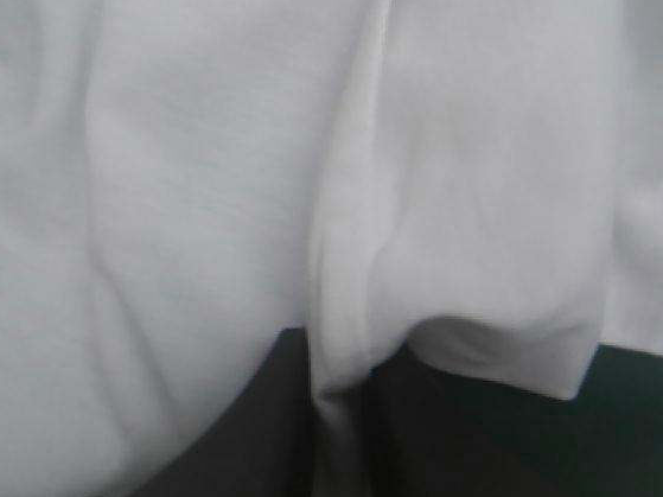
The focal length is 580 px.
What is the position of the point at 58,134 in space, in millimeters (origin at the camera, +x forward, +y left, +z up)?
(130, 61, 25)

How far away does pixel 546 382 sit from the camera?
118 millimetres

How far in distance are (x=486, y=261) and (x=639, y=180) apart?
0.034 meters

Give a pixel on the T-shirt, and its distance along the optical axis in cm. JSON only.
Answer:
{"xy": [189, 197], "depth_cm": 12.4}

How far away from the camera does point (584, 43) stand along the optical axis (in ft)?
0.367

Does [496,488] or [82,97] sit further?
[82,97]

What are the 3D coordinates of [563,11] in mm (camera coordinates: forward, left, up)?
(112, -45, 46)

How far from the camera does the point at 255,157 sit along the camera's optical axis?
0.123 m

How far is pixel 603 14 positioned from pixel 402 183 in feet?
0.165

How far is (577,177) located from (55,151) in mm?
110

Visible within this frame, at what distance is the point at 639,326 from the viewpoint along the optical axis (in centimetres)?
11.6

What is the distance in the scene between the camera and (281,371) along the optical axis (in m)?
0.099

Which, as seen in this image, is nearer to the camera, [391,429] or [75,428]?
[391,429]

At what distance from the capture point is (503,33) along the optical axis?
4.49 inches

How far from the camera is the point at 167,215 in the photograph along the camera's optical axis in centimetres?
12.4

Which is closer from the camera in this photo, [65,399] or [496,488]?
[496,488]

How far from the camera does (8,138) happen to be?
13.2 centimetres
